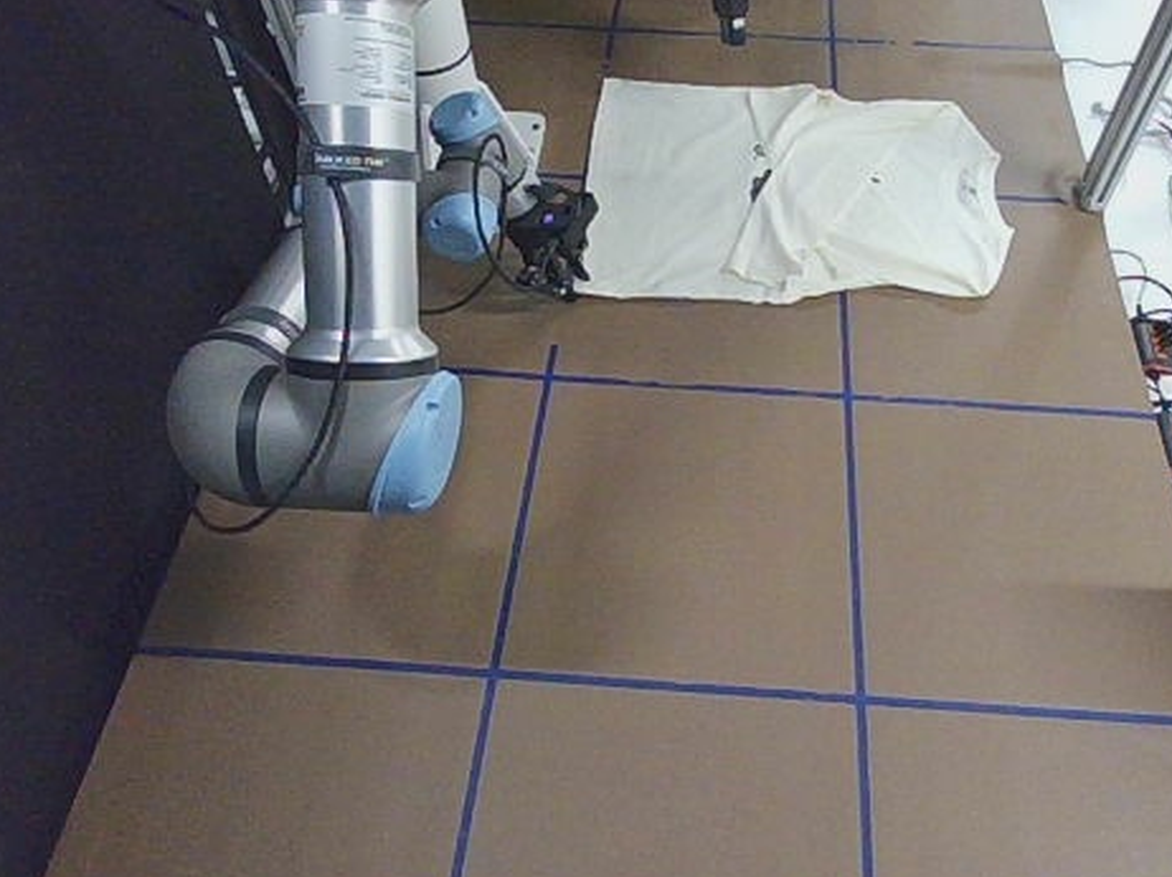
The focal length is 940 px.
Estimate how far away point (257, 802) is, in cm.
94.4
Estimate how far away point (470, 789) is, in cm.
95.3
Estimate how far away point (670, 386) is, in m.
1.24
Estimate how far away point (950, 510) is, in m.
1.14
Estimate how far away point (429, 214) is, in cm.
101.8
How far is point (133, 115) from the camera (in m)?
1.02
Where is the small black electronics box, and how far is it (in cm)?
(1155, 338), 137.8 cm
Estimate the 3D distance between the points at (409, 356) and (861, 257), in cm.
82.5
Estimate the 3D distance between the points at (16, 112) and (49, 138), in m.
0.05
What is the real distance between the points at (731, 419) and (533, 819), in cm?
53.1
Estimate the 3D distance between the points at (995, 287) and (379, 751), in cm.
100.5
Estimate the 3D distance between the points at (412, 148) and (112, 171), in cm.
48.9
